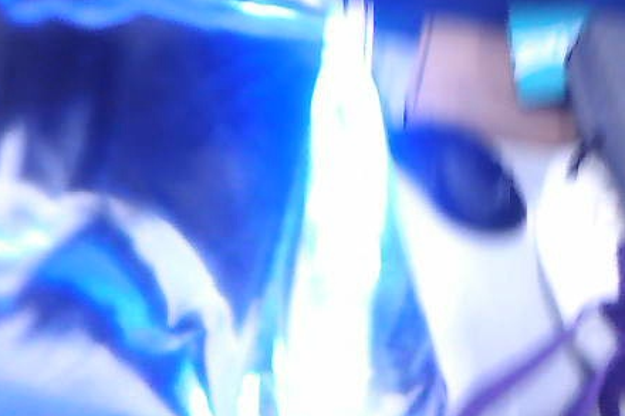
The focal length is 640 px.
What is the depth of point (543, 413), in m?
0.31
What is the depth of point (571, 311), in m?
0.33
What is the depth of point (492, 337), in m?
0.35
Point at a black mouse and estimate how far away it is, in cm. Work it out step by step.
Pixel: (456, 168)
Edges: (432, 198), (486, 146)
Span in the image = √((486 − 432)² + (198 − 146)²) = 75 px
Actual span ≈ 5.2 cm
Distance from the camera = focal length × actual span / span in the image = 640 × 5.2 / 75 = 44.4 cm
